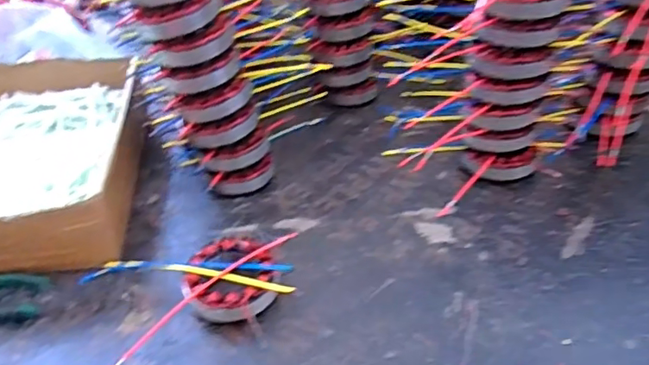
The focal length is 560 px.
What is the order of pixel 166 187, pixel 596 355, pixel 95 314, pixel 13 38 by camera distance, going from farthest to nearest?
pixel 13 38, pixel 166 187, pixel 95 314, pixel 596 355

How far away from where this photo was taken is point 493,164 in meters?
0.640

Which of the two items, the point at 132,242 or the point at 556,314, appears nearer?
the point at 556,314

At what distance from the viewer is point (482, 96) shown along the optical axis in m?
0.596

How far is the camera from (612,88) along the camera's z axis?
2.078ft

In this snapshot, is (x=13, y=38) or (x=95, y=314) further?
(x=13, y=38)

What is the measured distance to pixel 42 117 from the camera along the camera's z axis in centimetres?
70.3

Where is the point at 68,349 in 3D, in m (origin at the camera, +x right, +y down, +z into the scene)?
(-0.226, 0.147, 0.482)

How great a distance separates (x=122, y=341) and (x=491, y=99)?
43.5cm

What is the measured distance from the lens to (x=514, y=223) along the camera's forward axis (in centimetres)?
59.2

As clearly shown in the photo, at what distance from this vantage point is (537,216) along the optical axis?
0.599 m

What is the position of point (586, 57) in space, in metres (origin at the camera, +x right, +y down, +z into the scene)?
(0.290, -0.138, 0.637)

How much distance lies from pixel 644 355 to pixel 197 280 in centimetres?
38.3

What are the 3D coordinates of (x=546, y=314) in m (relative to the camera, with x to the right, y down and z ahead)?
(0.196, 0.117, 0.500)

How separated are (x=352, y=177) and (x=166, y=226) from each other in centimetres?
22.2

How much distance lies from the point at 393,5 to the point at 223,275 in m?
0.315

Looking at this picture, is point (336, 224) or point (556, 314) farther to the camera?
point (336, 224)

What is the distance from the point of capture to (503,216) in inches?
23.71

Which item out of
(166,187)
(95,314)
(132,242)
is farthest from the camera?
(166,187)

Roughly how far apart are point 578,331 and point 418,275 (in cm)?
14.5

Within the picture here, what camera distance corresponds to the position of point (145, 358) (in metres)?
0.478

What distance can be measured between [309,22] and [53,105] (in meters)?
0.353

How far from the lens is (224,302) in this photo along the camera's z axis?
49.0 centimetres
